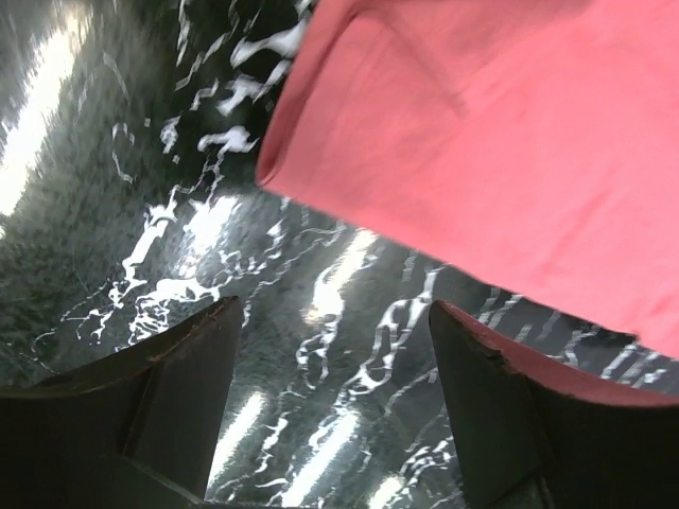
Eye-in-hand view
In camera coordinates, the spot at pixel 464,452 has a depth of 11.4 centimeters.
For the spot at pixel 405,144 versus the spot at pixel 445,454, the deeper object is the spot at pixel 445,454.
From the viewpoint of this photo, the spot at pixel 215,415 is 12.3 centimeters away.
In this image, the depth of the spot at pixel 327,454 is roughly 30.4 centimeters.
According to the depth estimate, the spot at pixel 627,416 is 4.9 centimeters from the camera.
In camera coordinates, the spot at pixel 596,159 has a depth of 25.2 centimeters.
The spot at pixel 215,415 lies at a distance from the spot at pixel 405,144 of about 14.9 centimeters.
